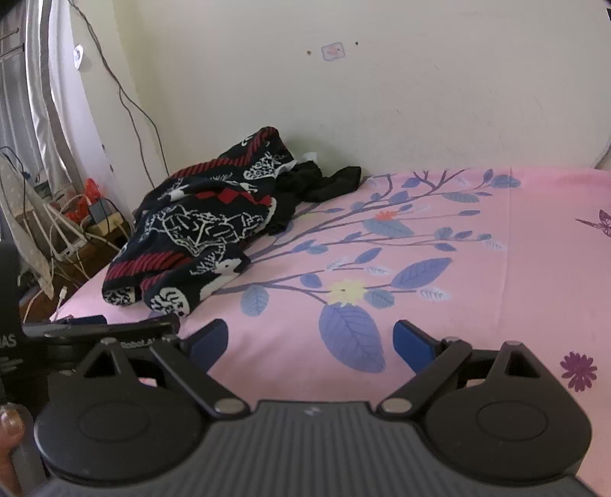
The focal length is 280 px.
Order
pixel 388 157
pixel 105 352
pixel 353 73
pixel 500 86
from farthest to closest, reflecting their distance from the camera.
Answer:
pixel 388 157
pixel 353 73
pixel 500 86
pixel 105 352

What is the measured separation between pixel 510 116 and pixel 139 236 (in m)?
0.464

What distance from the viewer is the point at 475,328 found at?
0.149m

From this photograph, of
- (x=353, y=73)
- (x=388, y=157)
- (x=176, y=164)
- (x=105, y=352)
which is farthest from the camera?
(x=176, y=164)

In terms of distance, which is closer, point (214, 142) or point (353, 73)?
point (353, 73)

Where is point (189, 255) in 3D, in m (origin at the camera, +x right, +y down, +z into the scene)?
(-0.128, -0.003, 0.269)

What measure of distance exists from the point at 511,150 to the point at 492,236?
0.165 metres

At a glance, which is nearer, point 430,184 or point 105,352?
point 105,352

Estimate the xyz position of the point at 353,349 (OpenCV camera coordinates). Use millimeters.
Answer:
(23, 54, 163)

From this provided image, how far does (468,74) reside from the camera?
0.255 meters

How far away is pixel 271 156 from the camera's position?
1.303 ft

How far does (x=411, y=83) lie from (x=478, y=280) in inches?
10.57

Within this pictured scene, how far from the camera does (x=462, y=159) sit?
0.329m

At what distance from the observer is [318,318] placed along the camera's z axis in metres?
0.196

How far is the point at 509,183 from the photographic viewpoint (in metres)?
0.293

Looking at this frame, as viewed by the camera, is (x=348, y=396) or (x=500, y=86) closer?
(x=348, y=396)

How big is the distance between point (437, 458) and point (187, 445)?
47 millimetres

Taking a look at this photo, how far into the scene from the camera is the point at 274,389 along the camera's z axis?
15.0cm

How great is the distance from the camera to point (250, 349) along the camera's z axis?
0.185m

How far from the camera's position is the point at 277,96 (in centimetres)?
40.6

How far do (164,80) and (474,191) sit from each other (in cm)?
65.7

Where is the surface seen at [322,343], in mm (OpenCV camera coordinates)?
(4, 54, 175)

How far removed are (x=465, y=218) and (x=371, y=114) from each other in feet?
0.663
